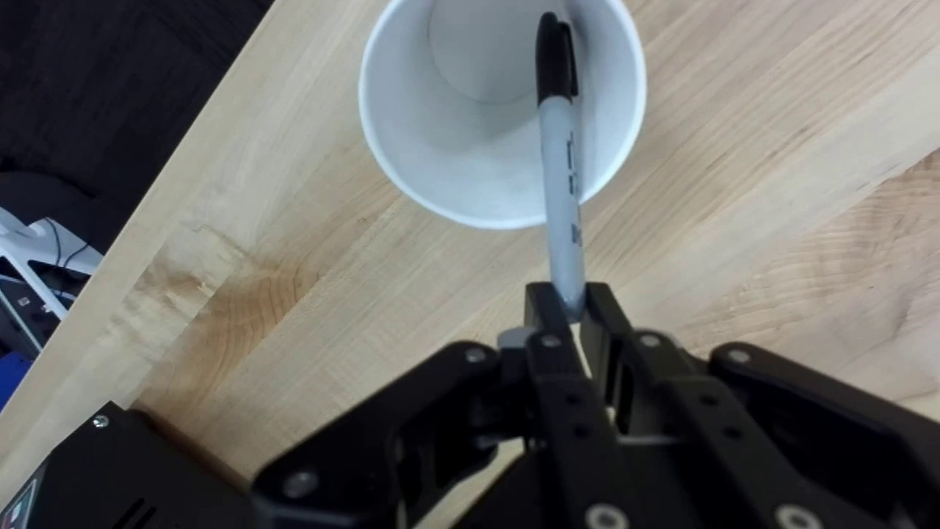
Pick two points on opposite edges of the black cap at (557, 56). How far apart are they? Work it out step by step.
Physical span ≈ 1.3 cm
Opposite edges: (535, 58), (574, 55)
Span in pixels = √((574 - 535)² + (58 - 55)²) = 39 px
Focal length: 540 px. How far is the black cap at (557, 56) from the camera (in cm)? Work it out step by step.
Distance = focal length × physical span / span in pixels = 540 × 1.3 / 39 = 18.0 cm
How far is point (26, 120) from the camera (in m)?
1.277
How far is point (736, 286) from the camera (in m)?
0.301
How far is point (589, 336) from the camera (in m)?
0.159
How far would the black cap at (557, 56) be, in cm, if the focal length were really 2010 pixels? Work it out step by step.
Distance = focal length × physical span / span in pixels = 2010 × 1.3 / 39 = 67.0 cm
